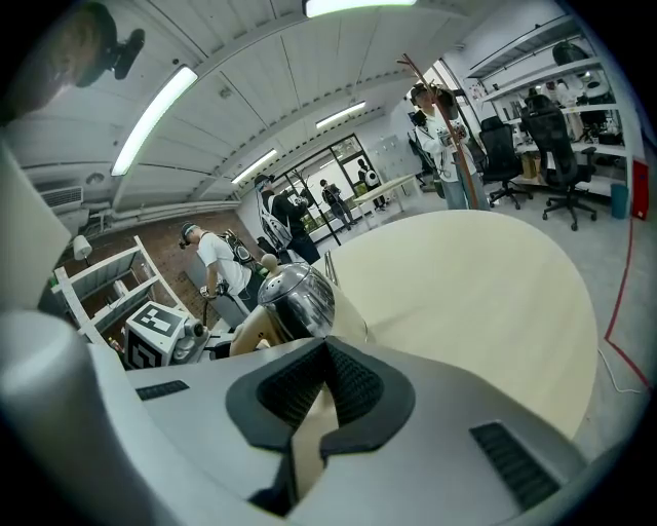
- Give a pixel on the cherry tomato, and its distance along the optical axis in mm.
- This image doesn't seem to have a cherry tomato in it.
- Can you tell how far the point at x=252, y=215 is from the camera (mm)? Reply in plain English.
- Approximately 4424 millimeters.
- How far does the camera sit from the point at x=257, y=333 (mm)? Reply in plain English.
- It's about 208 millimeters away.
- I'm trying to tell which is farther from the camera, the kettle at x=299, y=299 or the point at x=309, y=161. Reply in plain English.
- the point at x=309, y=161
